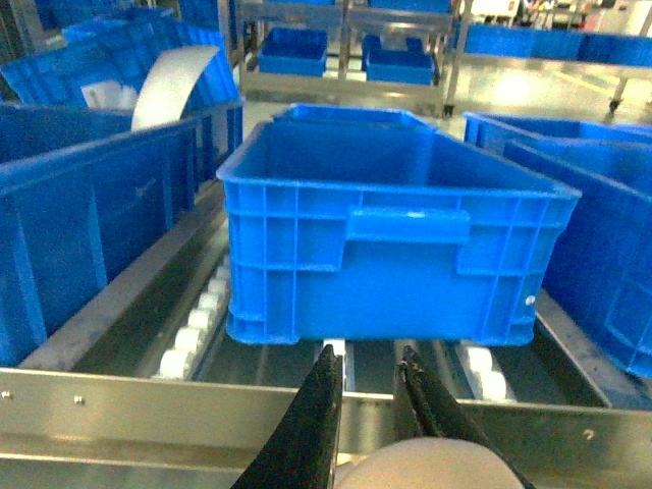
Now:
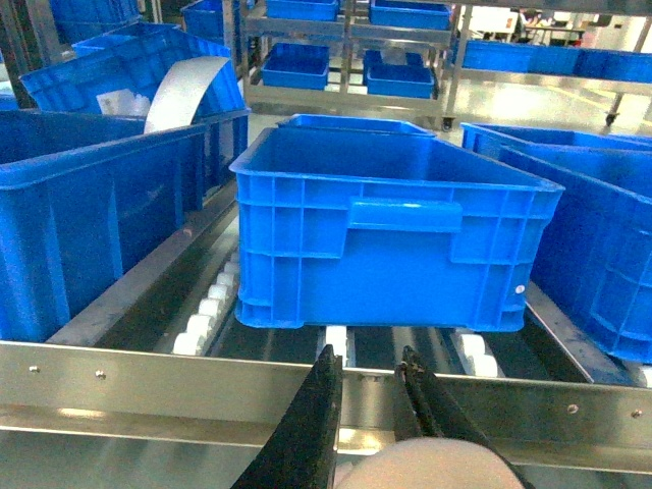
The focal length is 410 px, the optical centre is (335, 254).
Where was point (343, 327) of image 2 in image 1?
[342, 341]
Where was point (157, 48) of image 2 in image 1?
[144, 37]
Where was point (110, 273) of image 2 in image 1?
[92, 283]
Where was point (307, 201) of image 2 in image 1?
[301, 210]
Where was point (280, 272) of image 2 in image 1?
[273, 286]
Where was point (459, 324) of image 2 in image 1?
[465, 336]
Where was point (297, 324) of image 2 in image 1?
[293, 339]
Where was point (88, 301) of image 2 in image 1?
[67, 315]
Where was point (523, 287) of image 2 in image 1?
[533, 298]
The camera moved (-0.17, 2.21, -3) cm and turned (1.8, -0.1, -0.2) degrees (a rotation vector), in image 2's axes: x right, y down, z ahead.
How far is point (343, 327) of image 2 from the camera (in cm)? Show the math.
In image 1: (342, 341)
Lens distortion: small
Without the rotation = (342, 341) rotated by (-1.8, 0.1, 0.2) degrees = (342, 355)
Disparity in y = 355 - 327 = 28 px
Pixels from centre = 355 - 254 = 101 px
Depth = (focal length * move down - pixels from centre * move ahead) / disparity = (410 * 2.21 - 101 * (-3)) / 28 = (906.1 - (-303)) / 28 = 1209.1 / 28 = 43.2 cm
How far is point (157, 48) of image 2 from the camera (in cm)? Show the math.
In image 1: (144, 37)
Lens distortion: small
Without the rotation = (144, 37) rotated by (-1.8, 0.1, 0.2) degrees = (149, 53)
Disparity in x = 149 - 157 = -8 px, too small to triangulate
Depth by eye ≈ 71.5 cm
